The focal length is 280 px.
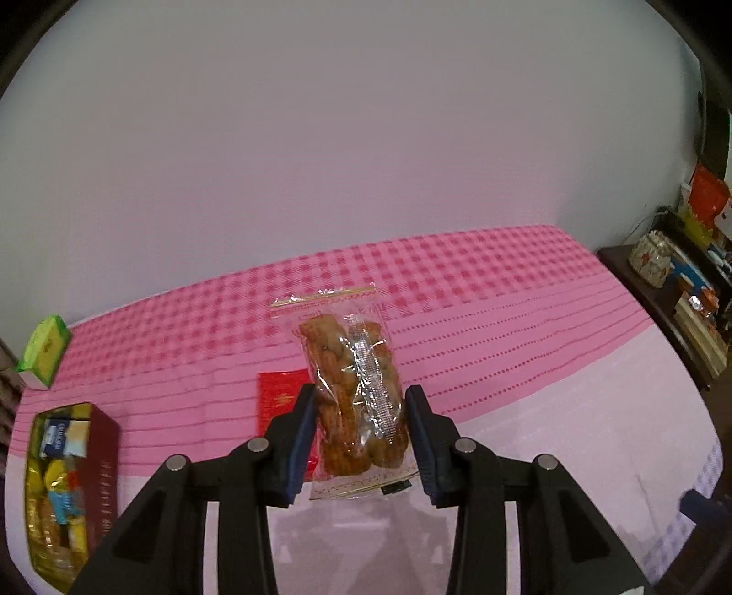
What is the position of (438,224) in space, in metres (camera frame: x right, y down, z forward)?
(0.121, -0.139, 0.409)

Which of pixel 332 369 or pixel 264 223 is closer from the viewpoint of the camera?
pixel 332 369

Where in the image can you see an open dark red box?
(69,481)

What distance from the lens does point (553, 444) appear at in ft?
0.73

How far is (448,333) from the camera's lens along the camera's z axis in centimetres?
33.3

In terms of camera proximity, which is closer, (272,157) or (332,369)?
(332,369)

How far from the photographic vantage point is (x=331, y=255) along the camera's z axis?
0.41 meters

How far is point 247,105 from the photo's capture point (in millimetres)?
239

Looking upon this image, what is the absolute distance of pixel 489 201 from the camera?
0.39m

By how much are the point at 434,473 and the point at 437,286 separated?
348 millimetres

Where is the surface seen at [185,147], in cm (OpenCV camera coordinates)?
(-21.6, -20.6, 25.1)

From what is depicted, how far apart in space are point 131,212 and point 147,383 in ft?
0.78

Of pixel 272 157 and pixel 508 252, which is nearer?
pixel 272 157

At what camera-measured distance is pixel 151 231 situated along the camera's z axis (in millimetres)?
308

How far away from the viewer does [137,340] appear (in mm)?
324

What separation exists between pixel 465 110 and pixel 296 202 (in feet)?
0.88

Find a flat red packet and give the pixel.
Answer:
(279, 396)

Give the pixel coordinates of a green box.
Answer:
[46,350]

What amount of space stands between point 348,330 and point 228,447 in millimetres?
206

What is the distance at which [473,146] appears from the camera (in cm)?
32.6
